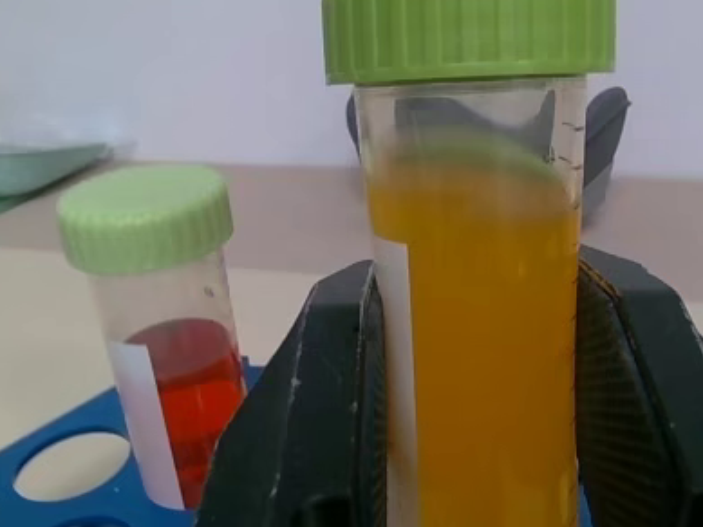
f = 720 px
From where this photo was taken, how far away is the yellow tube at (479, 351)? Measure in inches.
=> Roughly 3.0 inches.
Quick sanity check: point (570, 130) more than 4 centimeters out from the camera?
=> Yes.
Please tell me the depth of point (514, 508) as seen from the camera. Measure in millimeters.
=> Roughly 82 millimeters.
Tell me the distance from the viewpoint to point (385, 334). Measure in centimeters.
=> Roughly 8.4 centimeters.
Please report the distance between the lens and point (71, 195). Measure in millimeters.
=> Roughly 156 millimeters.
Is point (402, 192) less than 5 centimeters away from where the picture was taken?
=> No.
